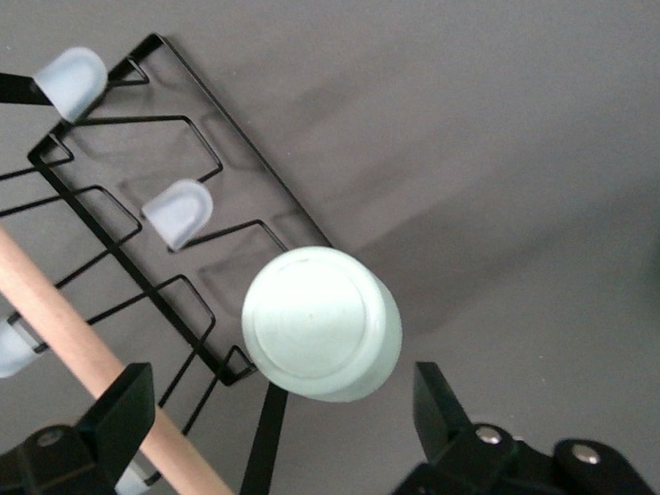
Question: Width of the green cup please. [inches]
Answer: 2.6

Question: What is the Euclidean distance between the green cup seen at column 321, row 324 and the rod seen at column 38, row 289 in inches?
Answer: 3.9

